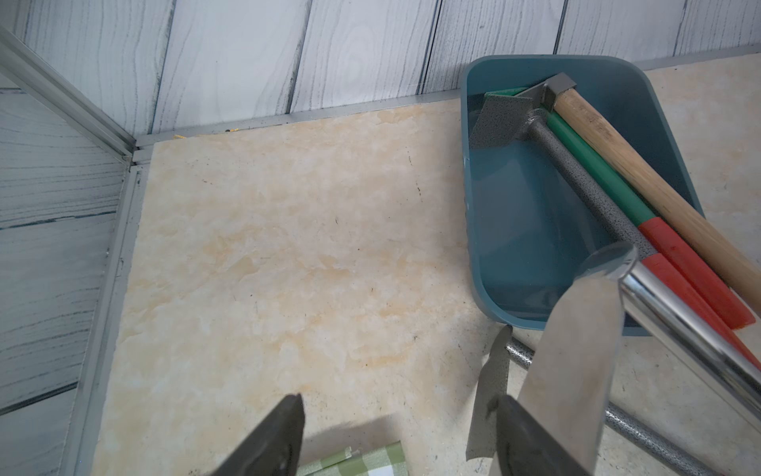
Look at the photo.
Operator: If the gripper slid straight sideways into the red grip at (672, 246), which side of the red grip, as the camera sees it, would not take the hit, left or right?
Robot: right
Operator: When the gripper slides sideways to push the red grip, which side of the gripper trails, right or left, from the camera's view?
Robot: left
